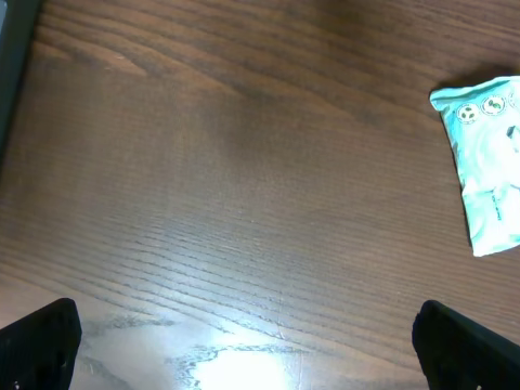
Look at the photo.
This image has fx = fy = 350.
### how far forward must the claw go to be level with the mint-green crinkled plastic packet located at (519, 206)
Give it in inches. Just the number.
6.3

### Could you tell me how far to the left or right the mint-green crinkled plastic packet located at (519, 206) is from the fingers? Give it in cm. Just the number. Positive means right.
20.6

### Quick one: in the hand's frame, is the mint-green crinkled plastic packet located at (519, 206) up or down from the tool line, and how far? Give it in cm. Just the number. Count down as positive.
4.9

